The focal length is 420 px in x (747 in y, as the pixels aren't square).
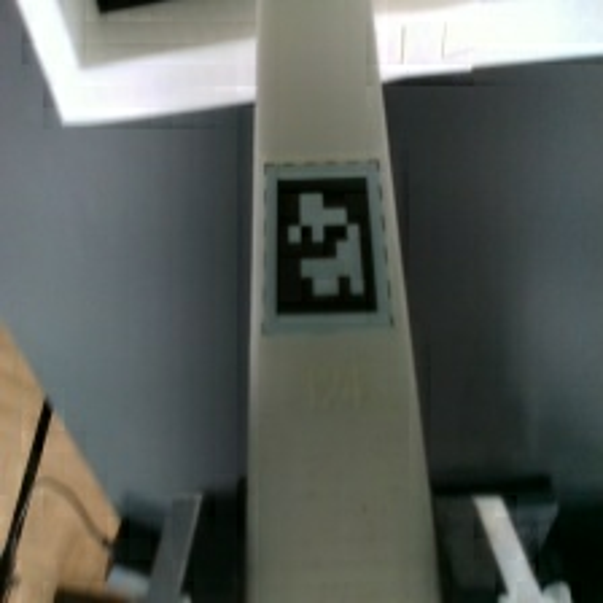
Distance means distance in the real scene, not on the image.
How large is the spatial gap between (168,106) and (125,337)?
0.19 meters

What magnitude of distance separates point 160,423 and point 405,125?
0.31 m

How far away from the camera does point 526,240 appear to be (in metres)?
0.32

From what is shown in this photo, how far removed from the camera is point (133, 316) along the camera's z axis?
0.36 metres

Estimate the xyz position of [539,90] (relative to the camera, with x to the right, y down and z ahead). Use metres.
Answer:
(0.141, -0.070, 0.258)

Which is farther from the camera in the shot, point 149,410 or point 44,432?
point 44,432

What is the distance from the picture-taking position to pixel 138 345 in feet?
1.25

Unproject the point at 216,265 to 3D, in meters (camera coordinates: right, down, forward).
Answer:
(-0.070, -0.014, 0.332)

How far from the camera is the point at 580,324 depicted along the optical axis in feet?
1.17

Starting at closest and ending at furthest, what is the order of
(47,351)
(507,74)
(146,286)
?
1. (507,74)
2. (146,286)
3. (47,351)

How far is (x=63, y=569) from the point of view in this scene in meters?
1.70

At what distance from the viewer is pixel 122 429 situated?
0.45m

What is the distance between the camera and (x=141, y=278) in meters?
0.34

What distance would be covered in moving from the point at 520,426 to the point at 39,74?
0.44 m

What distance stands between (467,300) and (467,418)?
0.355 feet

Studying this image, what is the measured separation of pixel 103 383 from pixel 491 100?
360mm

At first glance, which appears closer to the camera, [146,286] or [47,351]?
[146,286]

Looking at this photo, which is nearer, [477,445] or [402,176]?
[402,176]

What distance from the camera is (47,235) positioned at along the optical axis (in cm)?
32.2

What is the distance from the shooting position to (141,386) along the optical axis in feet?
1.35

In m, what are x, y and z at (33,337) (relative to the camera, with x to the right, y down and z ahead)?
(-0.242, 0.021, 0.379)

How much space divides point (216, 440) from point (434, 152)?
0.29 meters

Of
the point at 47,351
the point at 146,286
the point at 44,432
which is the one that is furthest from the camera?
the point at 44,432
